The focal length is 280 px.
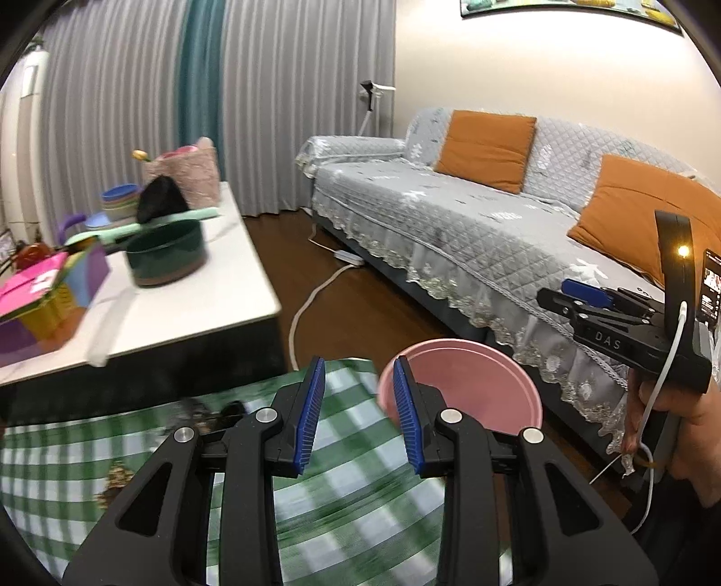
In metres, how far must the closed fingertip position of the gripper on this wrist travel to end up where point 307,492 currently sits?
0.184

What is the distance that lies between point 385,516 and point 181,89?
2.243m

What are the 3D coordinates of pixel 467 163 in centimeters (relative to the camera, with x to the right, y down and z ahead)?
(52.7, -64.2, 118.7)

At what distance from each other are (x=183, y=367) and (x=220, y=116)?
1.970m

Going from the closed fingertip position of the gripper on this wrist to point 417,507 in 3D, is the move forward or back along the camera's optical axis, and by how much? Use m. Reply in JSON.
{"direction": "forward", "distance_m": 0.069}

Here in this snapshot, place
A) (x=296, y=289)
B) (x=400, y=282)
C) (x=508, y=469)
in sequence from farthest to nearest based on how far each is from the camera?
(x=296, y=289)
(x=400, y=282)
(x=508, y=469)

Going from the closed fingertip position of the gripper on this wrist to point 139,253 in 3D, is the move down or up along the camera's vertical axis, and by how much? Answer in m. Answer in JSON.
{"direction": "up", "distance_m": 0.092}

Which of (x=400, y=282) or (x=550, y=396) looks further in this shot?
(x=400, y=282)

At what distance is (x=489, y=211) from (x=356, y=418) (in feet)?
2.197

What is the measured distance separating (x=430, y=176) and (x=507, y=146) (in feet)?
1.369

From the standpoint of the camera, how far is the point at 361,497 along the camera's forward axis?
0.695 ft

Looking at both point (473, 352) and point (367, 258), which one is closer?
point (473, 352)

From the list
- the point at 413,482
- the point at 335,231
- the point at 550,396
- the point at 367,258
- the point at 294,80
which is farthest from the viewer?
the point at 294,80

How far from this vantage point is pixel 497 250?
0.604 m

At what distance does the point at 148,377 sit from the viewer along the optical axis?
0.242 meters

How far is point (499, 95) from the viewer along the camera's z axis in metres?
1.092

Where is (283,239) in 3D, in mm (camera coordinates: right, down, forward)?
(-467, -327, 1606)

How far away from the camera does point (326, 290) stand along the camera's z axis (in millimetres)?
1120

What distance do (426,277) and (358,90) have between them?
74.25 inches

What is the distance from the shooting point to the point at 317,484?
0.727ft

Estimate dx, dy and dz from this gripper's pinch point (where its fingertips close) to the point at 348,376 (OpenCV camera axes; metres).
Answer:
(-0.016, 0.072, 0.216)

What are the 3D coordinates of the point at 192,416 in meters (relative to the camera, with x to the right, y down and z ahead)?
(-0.184, 0.134, 0.240)

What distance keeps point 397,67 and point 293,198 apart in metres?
1.476

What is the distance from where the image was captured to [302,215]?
2035 millimetres

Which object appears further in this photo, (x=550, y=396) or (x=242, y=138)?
(x=242, y=138)

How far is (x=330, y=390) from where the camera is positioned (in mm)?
327

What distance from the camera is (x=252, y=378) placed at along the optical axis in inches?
12.64
